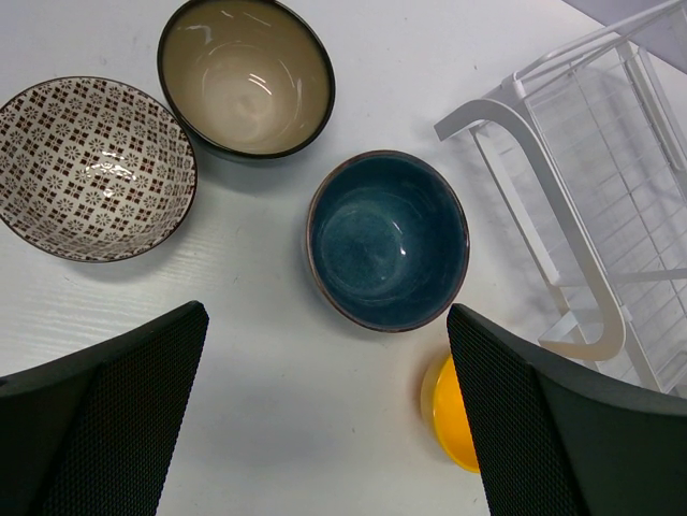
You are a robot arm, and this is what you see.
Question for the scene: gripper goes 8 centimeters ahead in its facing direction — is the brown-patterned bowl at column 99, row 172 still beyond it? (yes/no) Yes.
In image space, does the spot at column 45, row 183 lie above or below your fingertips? In the image, the spot at column 45, row 183 is above the fingertips.
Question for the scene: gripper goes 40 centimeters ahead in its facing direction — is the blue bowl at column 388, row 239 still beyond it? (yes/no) No.
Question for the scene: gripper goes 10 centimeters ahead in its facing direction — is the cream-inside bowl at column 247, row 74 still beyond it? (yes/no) Yes.
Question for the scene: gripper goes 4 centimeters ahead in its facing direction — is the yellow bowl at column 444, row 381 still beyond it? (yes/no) Yes.
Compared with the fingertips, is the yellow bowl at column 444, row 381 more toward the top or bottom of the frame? The yellow bowl at column 444, row 381 is nearer the bottom of the frame than the fingertips.
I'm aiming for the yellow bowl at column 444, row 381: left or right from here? Right, that's it.
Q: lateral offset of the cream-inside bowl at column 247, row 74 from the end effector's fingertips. About 74 millimeters to the left, I think.
